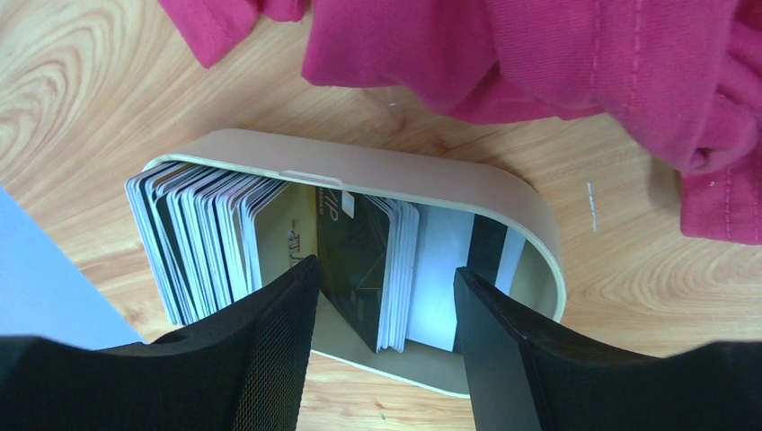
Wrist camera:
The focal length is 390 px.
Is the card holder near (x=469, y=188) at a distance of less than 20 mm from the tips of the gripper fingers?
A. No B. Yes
A.
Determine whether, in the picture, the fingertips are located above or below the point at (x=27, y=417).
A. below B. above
B.
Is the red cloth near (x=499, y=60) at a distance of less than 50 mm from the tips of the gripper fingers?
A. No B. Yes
A.
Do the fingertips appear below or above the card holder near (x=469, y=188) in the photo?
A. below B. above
A.
